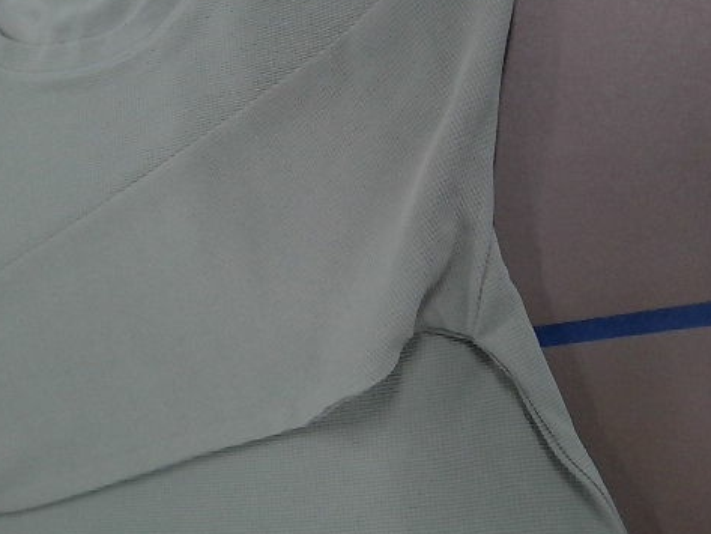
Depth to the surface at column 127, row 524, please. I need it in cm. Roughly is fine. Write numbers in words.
thirty-nine centimetres
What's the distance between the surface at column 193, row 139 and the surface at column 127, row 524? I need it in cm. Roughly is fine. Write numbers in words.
twenty-two centimetres
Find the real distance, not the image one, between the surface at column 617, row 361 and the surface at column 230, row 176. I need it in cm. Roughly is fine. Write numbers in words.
twenty-one centimetres
